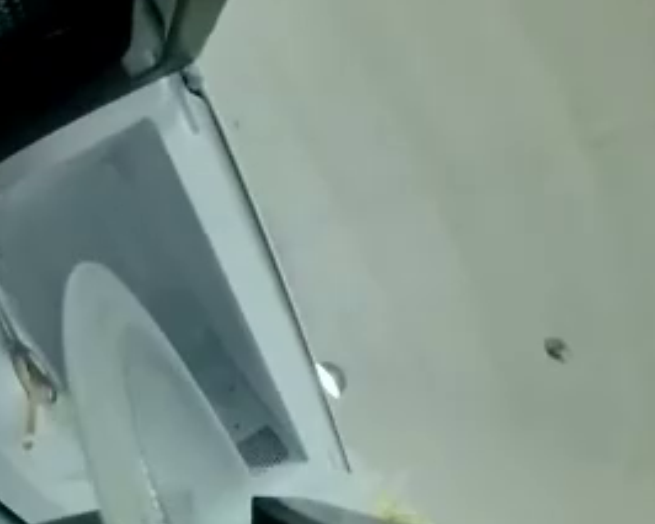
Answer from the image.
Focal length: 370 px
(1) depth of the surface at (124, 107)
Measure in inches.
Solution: 5.9 in
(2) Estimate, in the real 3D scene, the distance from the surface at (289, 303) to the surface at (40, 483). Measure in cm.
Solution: 20.8 cm
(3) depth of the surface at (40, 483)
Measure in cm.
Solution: 16.8 cm
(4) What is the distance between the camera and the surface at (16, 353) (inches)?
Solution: 9.0 in
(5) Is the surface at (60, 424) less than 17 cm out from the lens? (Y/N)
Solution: N
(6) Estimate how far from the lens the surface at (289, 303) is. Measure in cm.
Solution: 22.5 cm
